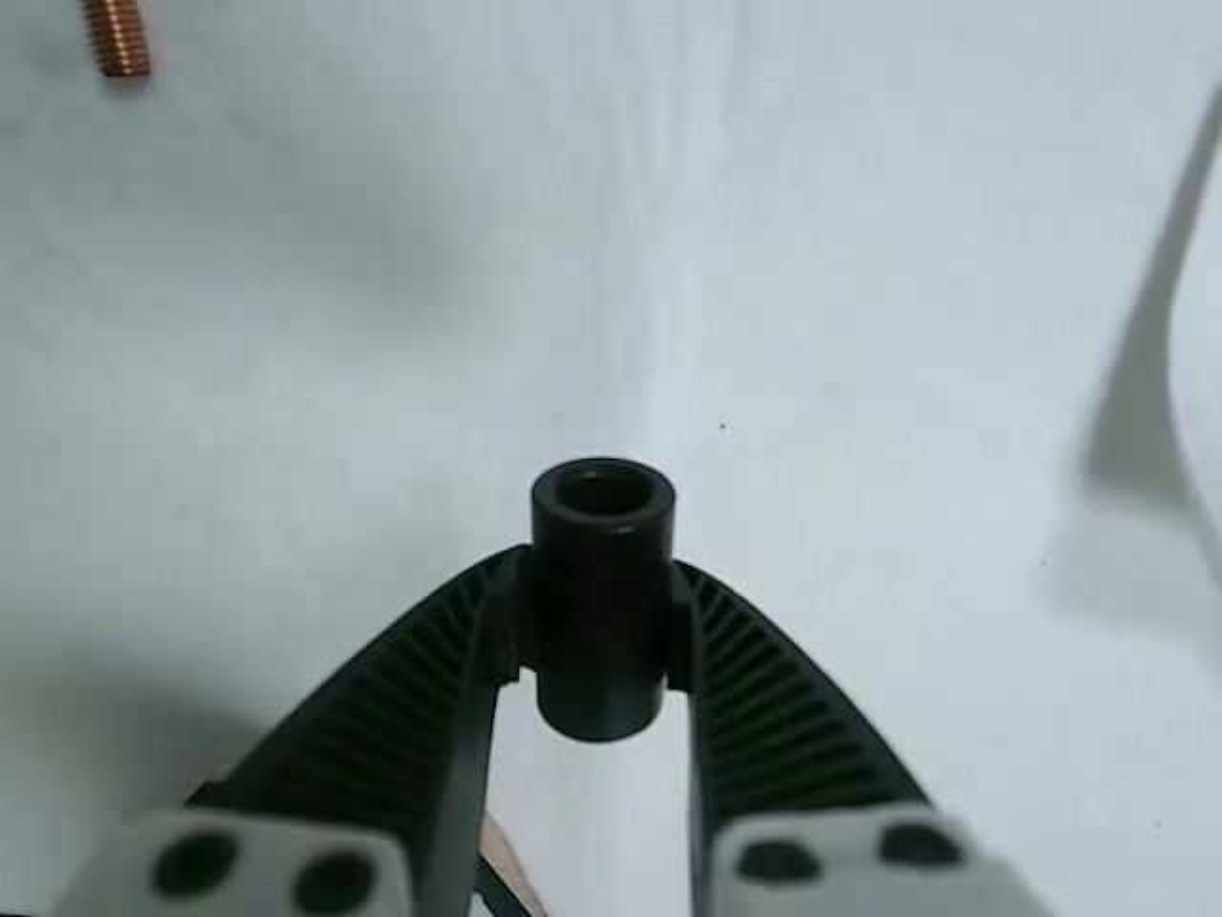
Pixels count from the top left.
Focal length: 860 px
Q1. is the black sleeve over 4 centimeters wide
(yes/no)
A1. no

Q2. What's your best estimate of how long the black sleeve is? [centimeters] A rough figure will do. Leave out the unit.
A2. 4

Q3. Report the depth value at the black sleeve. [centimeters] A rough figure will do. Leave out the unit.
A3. 12

